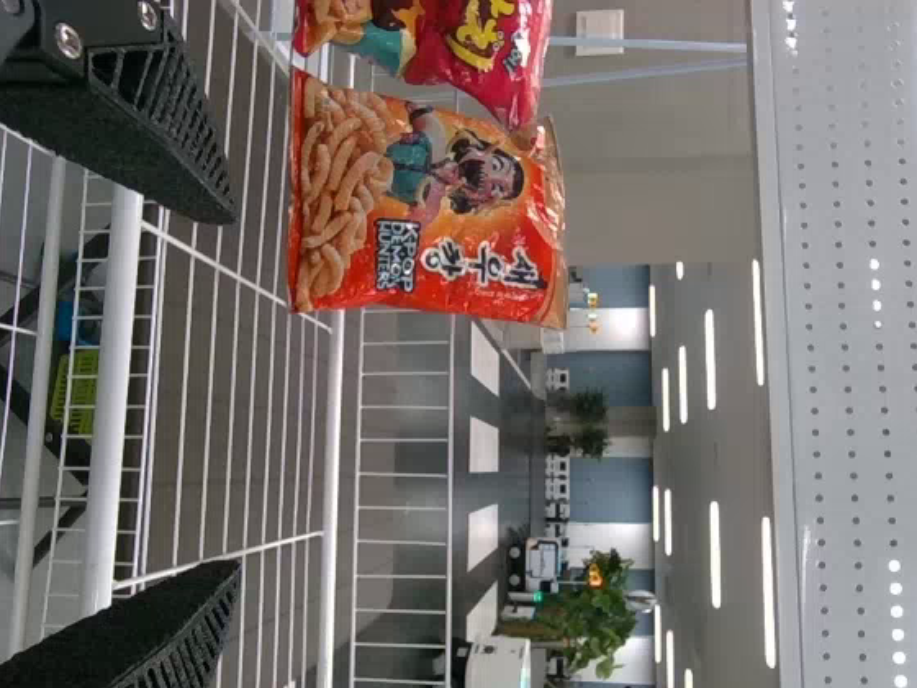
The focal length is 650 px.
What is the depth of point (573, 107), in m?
1.628
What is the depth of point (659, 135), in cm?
158.8
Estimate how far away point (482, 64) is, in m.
0.486
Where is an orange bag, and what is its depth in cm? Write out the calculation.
Pixel: (424, 213)
Edge pixels: (292, 191), (562, 208)
Size in the image = sqrt((562 - 292)**2 + (208 - 191)**2) = 271 px
Physical size ~ 19.8 cm
Depth = focal length * physical size / size in the image = 650 * 19.8 / 271 = 47.5 cm
